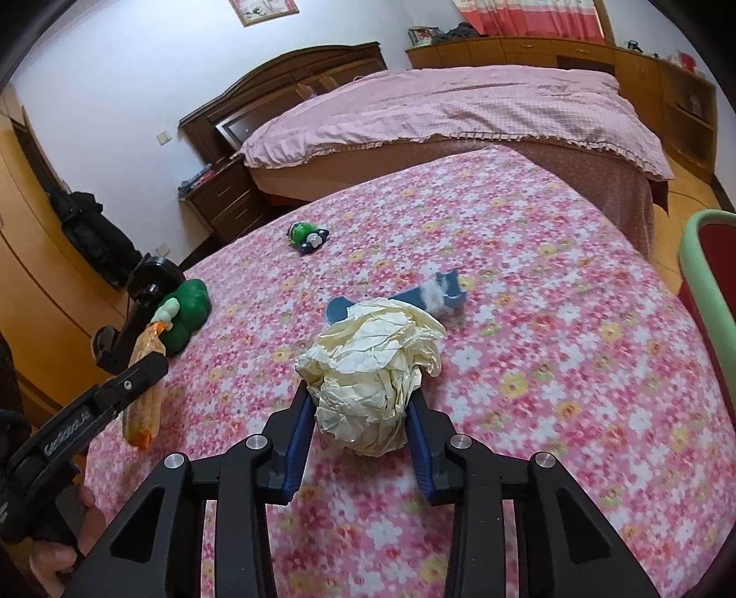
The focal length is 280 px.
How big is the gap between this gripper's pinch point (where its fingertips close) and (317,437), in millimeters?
34

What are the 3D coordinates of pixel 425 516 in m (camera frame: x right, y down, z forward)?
(0.026, 0.081, 0.091)

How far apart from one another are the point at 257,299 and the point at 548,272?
0.706 feet

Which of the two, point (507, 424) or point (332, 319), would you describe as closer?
point (507, 424)

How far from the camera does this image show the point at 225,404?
0.167m

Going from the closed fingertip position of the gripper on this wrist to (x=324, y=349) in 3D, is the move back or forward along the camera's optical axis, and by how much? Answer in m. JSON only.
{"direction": "back", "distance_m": 0.025}

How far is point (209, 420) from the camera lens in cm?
16.5

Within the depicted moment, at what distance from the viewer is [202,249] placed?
1.806 m

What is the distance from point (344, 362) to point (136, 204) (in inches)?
81.53

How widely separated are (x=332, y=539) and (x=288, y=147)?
145.3 cm

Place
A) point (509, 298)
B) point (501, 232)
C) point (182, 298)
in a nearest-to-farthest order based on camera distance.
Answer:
point (509, 298) → point (501, 232) → point (182, 298)

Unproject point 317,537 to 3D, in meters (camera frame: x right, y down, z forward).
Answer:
(-0.020, 0.099, 0.097)

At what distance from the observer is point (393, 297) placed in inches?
6.12

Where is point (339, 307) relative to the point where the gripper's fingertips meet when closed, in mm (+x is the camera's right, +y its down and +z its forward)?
(-13, -40, 18)

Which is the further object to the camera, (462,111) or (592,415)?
(462,111)

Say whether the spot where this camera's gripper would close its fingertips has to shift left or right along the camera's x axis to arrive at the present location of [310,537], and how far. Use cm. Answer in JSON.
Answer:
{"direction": "left", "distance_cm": 2.4}

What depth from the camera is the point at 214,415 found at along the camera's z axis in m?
0.165

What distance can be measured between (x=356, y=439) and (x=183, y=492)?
2.32 inches

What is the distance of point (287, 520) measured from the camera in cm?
10.6

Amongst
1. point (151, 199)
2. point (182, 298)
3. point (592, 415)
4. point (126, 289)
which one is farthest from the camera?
point (151, 199)

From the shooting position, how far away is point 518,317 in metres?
0.130

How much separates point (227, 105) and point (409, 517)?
2.275m

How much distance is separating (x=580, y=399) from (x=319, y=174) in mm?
1236

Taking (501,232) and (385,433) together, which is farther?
(501,232)

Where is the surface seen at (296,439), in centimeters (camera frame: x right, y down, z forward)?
(-2.0, 3.8, 8.0)

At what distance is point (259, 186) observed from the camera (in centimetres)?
156.6

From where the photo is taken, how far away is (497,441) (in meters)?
0.100
